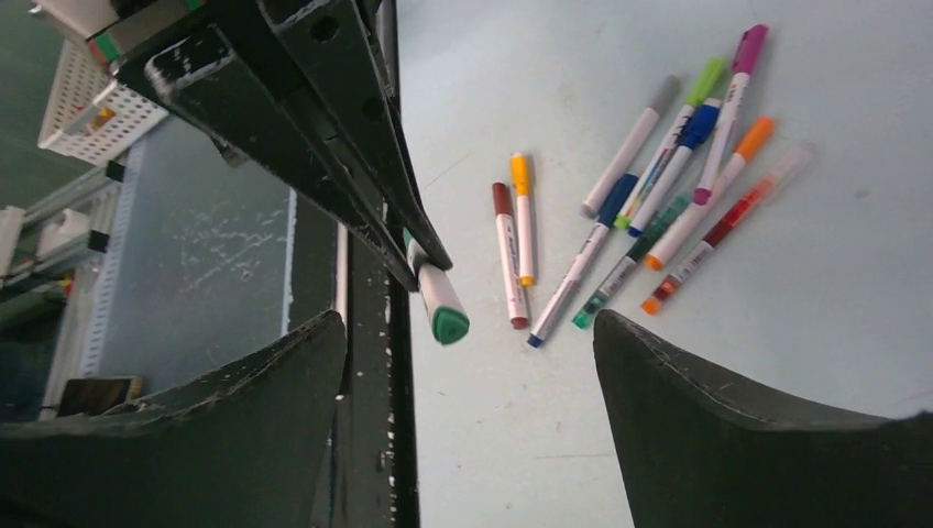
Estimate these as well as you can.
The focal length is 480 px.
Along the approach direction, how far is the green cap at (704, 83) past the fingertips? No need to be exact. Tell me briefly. 228mm forward.
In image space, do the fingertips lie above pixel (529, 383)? Yes.
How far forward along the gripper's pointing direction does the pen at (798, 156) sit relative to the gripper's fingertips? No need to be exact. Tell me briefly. Roughly 158mm ahead of the tips.
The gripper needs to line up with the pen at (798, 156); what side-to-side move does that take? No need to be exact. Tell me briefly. Something like 206mm to the right.
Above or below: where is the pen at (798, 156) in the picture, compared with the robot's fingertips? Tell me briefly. In the picture, the pen at (798, 156) is above the robot's fingertips.
